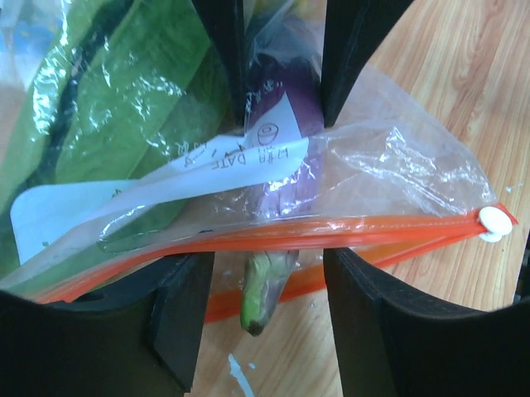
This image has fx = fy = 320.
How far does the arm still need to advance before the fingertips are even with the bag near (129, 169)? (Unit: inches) Approx. 0.6 inches.
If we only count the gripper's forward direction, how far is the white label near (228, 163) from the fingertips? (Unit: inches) Approx. 0.3 inches.
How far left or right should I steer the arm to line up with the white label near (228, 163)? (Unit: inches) 0.6 inches left.
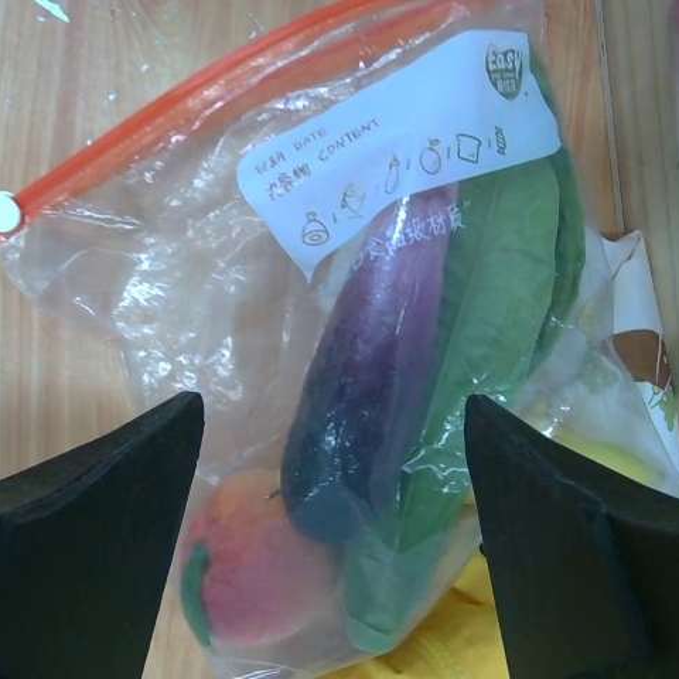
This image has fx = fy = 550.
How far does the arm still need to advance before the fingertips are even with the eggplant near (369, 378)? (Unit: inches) Approx. 1.2 inches.
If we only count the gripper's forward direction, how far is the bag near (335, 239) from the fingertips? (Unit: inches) Approx. 3.1 inches.
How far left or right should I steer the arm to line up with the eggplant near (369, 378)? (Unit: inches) 0.5 inches right.
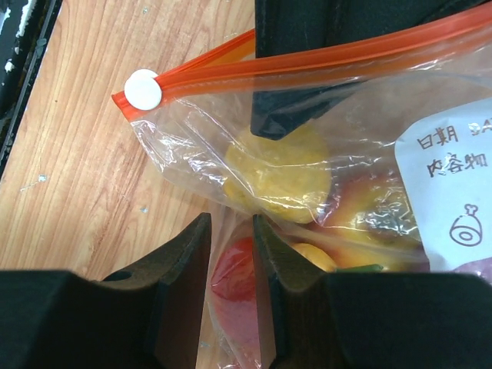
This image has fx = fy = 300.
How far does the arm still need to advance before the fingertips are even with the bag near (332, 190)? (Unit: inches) Approx. 0.6 inches.
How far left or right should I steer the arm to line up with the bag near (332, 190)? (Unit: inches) 2.0 inches right.
